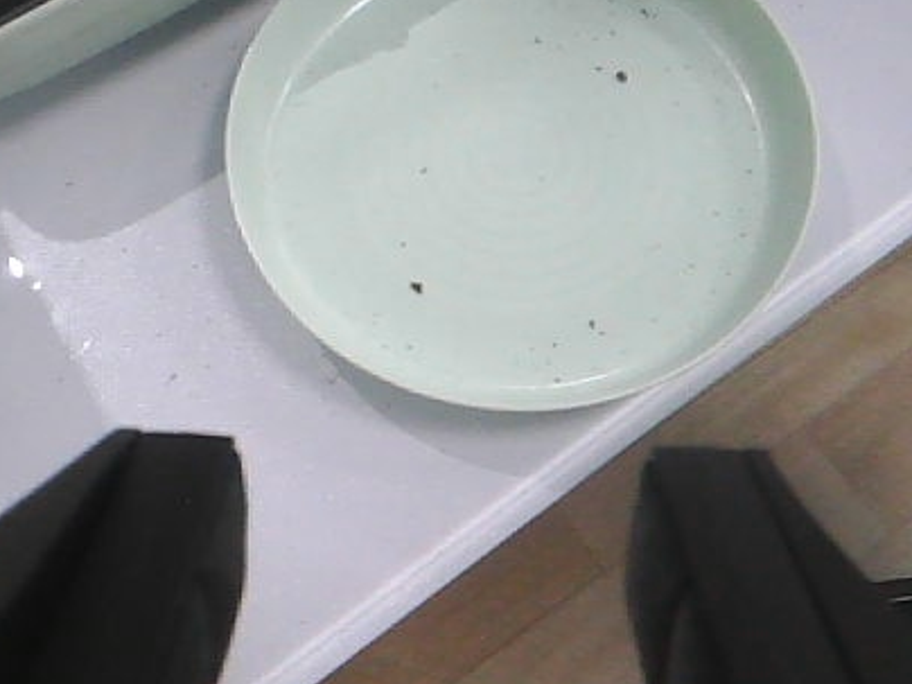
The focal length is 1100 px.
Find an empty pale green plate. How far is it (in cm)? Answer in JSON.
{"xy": [524, 154], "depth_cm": 36.3}
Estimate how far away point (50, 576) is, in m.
0.086
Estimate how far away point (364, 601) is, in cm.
31.4
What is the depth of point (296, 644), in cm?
30.9
